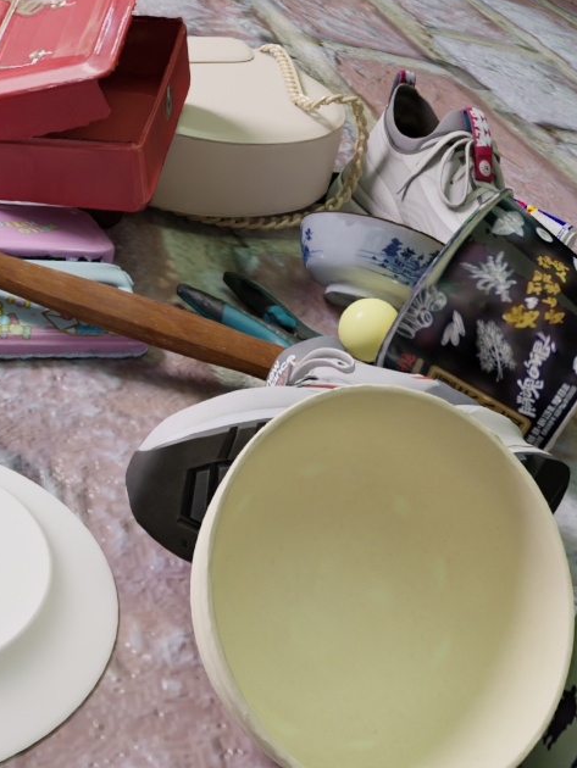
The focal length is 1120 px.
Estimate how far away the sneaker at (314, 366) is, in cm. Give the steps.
Edge pixels: (135, 519), (557, 458)
Real size across the line of sight ≈ 20.8 cm
Size in pixels = √((557 − 135)² + (519 − 458)²) = 426 px
Distance = focal length × real size / size in pixels = 1120 × 20.8 / 426 = 54.7 cm
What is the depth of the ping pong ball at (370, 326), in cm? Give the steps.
Edge pixels: (381, 299), (353, 357)
Real size across the line of sight ≈ 4.0 cm
Size in pixels = √((381 − 353)² + (357 − 299)²) = 64 px
Distance = focal length × real size / size in pixels = 1120 × 4.0 / 64 = 70.0 cm
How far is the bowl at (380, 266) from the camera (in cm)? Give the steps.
Edge pixels: (300, 245), (443, 248)
Real size across the line of sight ≈ 9.4 cm
Size in pixels = √((443 − 300)² + (248 − 245)²) = 143 px
Distance = focal length × real size / size in pixels = 1120 × 9.4 / 143 = 73.6 cm
